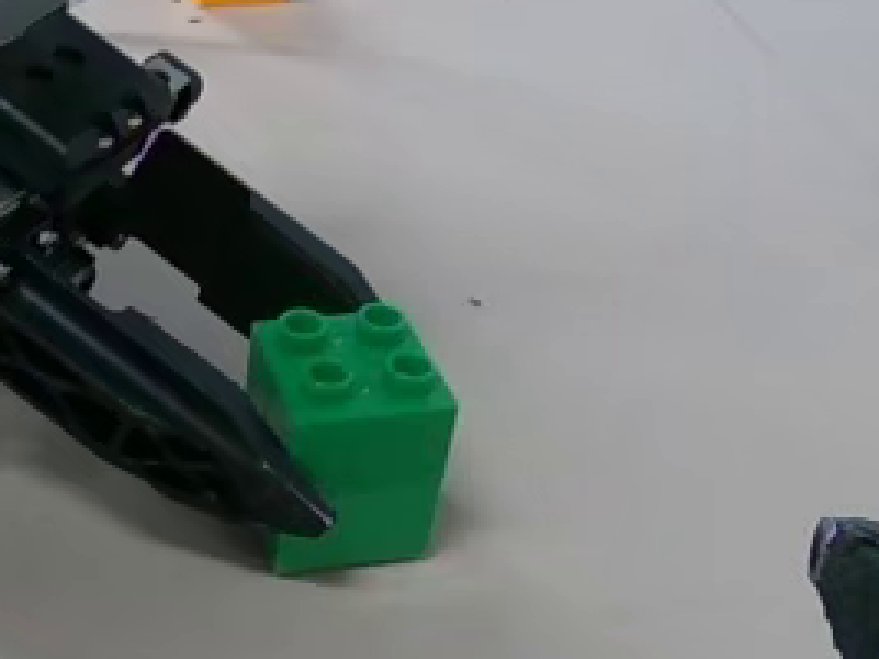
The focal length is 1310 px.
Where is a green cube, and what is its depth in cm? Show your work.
Location: (353, 393)
Edge pixels: (340, 317), (375, 562)
Span in pixels = √((375 - 340)² + (562 - 317)²) = 247 px
Physical span ≈ 4.7 cm
Distance from the camera = focal length × physical span / span in pixels = 1310 × 4.7 / 247 = 24.9 cm
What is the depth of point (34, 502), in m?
0.256
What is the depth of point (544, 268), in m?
0.328
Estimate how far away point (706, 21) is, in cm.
44.1
